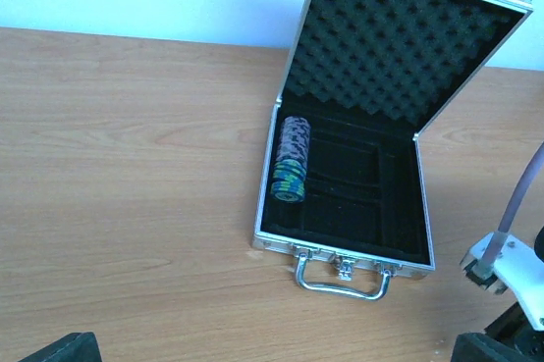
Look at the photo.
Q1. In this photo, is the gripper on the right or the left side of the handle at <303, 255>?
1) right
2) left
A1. 2

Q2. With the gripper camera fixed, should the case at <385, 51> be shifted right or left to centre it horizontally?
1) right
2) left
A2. 2

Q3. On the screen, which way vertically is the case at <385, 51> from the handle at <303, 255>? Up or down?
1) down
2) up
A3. 2

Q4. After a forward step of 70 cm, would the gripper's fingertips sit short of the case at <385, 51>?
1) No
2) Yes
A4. 1

